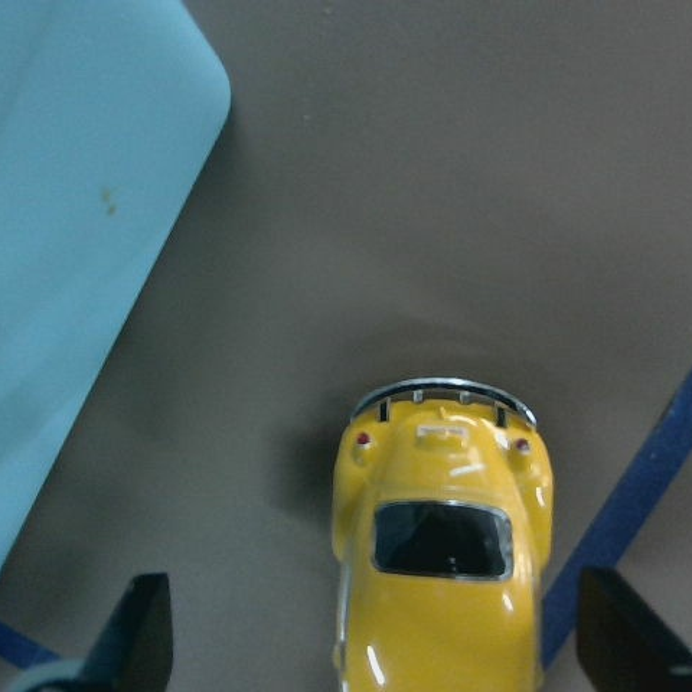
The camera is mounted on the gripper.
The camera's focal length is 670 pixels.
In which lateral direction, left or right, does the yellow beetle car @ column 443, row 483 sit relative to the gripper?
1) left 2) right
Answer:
2
